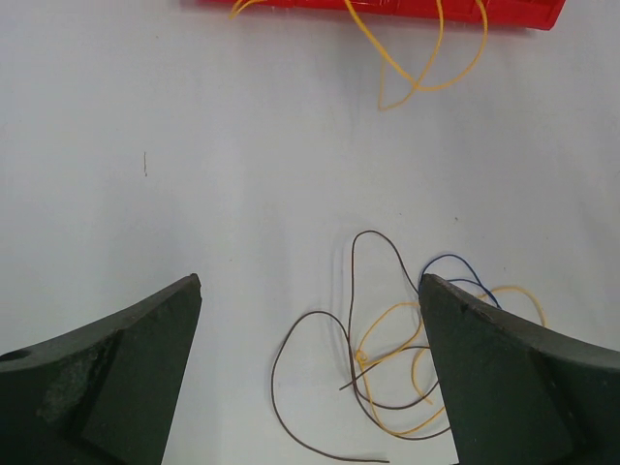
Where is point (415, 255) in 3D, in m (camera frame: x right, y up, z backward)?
(0.110, -0.021, -0.408)

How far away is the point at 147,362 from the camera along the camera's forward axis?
102 millimetres

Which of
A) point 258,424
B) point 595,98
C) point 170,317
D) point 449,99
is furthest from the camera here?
point 595,98

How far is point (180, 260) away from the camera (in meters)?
0.346

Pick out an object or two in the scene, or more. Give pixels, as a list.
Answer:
- yellow cable (418, 87)

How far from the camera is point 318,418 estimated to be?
0.345 m

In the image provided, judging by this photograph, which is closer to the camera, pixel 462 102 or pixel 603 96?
pixel 462 102

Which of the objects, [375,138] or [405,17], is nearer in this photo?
[375,138]

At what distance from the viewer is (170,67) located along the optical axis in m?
0.388

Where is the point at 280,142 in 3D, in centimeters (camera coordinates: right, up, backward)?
(-3.5, 9.8, -39.9)

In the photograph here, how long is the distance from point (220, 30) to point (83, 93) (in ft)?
0.516

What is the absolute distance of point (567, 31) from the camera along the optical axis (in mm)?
556

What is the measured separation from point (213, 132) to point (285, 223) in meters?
0.118

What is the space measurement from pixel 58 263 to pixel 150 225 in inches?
3.15

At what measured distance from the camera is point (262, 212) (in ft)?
1.235

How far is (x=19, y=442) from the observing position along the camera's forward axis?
62 millimetres

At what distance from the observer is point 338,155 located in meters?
0.413

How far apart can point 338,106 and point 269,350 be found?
273mm
